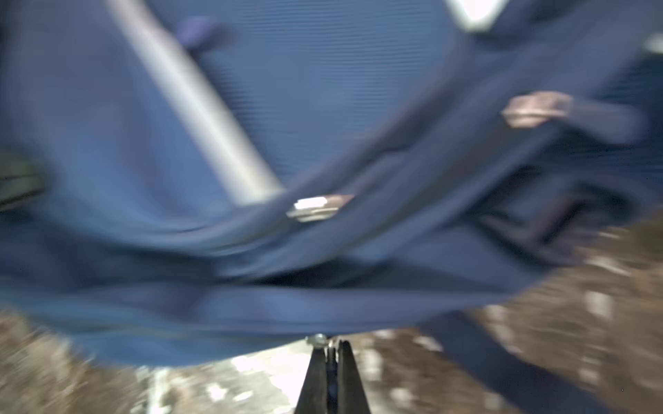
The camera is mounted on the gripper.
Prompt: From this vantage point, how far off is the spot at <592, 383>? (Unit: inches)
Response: 4.4

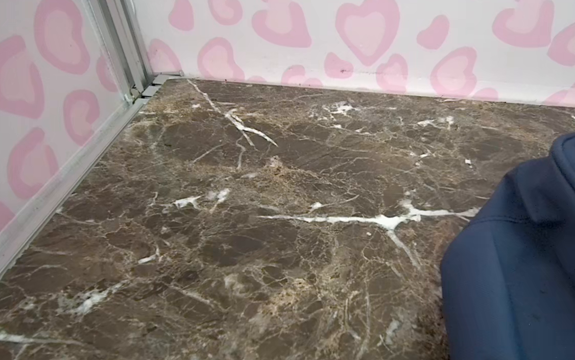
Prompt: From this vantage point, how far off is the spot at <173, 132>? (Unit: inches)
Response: 14.3

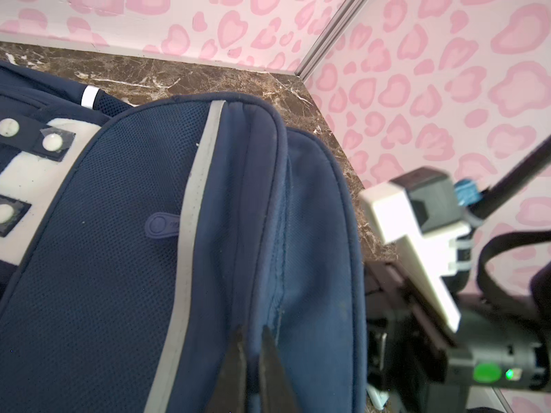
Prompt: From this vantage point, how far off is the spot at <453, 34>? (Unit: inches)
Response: 20.7

